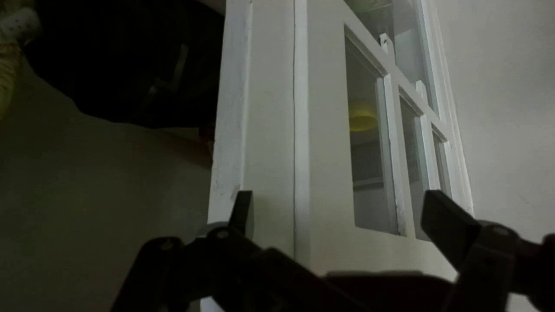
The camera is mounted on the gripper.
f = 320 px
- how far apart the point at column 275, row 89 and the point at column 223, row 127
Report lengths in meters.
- About 0.042 m
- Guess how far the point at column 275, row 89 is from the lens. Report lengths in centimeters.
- About 20.2 cm
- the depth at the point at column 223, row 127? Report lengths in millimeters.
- About 188 mm
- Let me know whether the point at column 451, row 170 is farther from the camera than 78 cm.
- No
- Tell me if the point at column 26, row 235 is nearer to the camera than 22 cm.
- No
